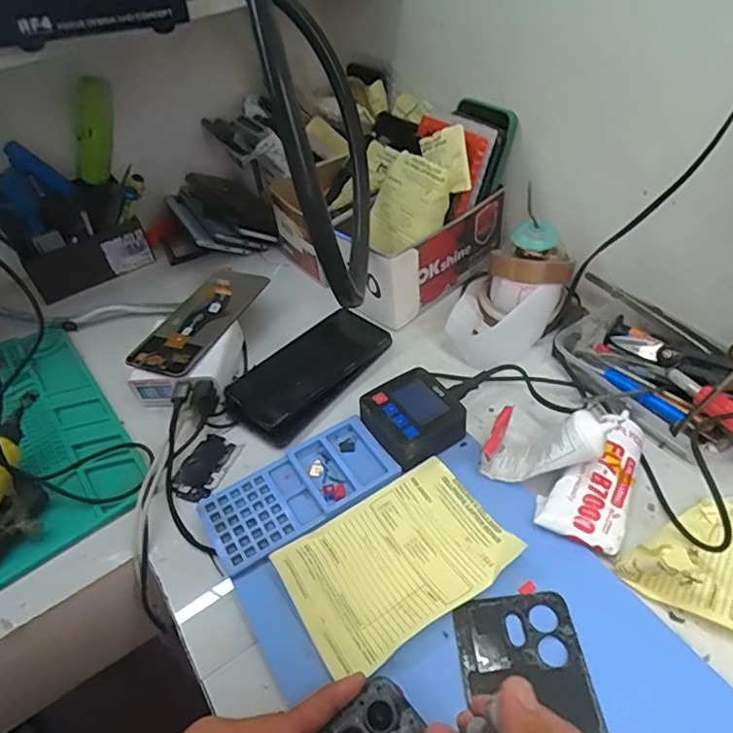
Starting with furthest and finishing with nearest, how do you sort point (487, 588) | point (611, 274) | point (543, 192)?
point (543, 192) > point (611, 274) > point (487, 588)

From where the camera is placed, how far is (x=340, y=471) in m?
0.447

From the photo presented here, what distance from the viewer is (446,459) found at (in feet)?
1.494

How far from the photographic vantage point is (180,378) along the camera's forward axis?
1.659ft

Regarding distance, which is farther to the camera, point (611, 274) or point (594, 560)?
point (611, 274)

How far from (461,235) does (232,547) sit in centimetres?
37.4

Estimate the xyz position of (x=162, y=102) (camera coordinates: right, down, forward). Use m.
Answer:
(-0.233, -0.301, 0.635)

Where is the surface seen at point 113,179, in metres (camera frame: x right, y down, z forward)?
(-0.323, -0.239, 0.709)

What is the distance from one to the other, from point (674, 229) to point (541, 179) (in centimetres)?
39.1

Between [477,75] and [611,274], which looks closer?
[611,274]

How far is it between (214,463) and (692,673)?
0.375 metres

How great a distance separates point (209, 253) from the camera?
70.5 centimetres

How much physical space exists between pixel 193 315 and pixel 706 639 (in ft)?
1.626

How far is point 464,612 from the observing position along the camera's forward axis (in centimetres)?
36.5

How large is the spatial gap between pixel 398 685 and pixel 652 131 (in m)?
0.826

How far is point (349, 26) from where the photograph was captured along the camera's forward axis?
76.4 centimetres

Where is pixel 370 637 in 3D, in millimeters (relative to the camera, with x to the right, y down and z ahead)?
(3, 175, 359)

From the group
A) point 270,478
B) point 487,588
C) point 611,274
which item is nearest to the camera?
point 487,588

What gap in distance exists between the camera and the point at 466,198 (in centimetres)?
55.0

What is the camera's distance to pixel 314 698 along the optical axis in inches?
12.40

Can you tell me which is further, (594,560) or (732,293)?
(732,293)

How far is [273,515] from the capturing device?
424 mm

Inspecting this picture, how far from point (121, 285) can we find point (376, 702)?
579 mm
